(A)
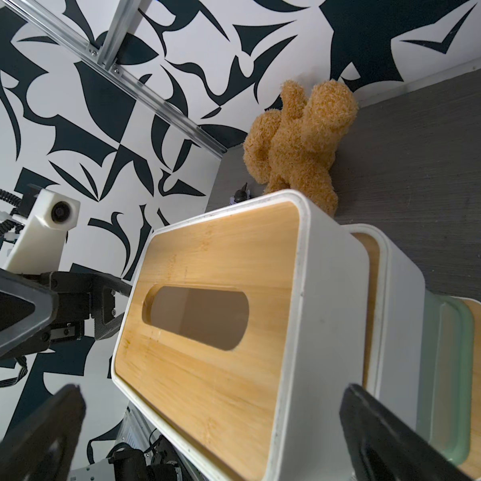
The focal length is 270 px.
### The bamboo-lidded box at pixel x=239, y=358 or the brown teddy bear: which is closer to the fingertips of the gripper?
the bamboo-lidded box

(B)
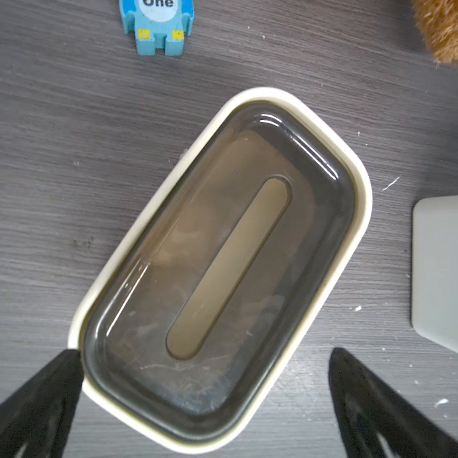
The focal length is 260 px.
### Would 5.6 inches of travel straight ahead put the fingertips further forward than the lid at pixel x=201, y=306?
yes

